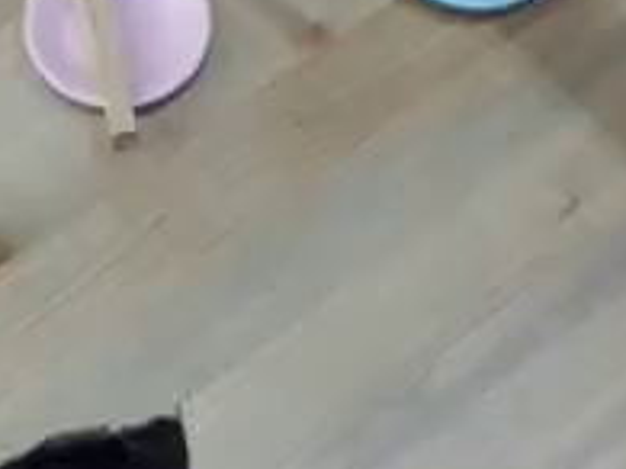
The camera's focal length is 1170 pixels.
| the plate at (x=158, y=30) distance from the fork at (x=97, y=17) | 2.7 cm |
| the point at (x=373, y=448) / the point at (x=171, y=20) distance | 20.1 cm |
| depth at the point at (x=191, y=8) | 50.9 cm |
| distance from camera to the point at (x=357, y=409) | 46.1 cm |
